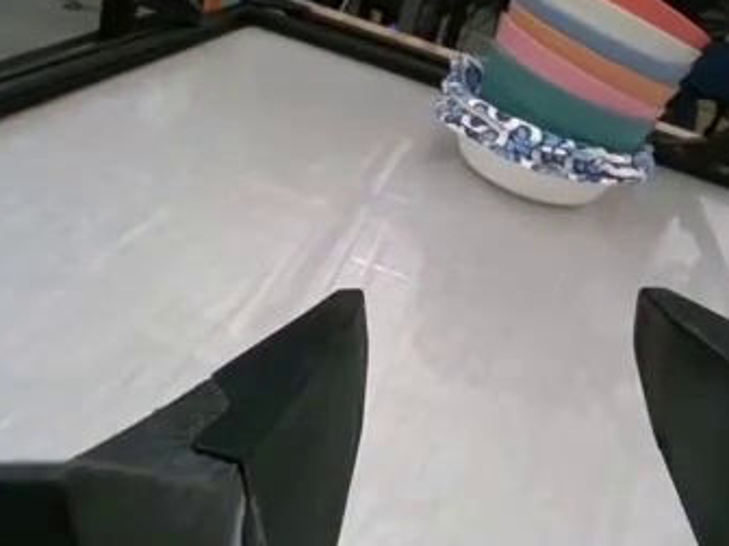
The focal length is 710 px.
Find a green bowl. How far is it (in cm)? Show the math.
Pixel: (519, 89)
Edge pixels: (485, 69), (637, 148)
Span in pixels = √((637 - 485)² + (148 - 69)²) = 171 px
True span ≈ 13.3 cm
Depth = focal length · true span / span in pixels = 710 · 13.3 / 171 = 55.2 cm
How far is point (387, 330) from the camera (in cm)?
35.9
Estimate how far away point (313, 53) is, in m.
0.772
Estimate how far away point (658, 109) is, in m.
0.541
